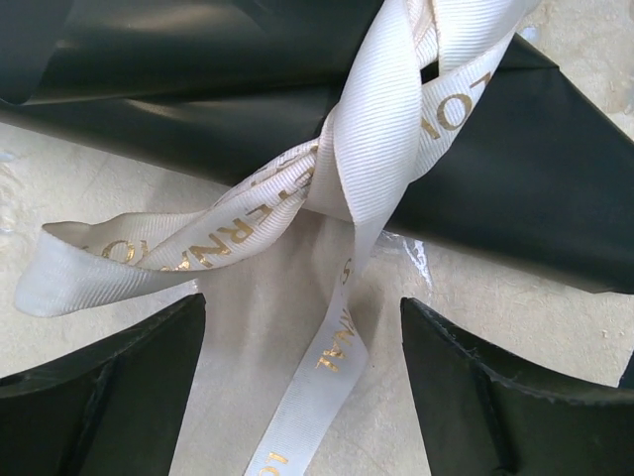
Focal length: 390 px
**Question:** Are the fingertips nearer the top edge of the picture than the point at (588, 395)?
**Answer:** yes

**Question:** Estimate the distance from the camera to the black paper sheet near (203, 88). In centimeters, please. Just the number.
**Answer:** 9.9

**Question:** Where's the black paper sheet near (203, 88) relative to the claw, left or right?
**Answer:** left

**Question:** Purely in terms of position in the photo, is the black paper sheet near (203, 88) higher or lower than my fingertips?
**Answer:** higher

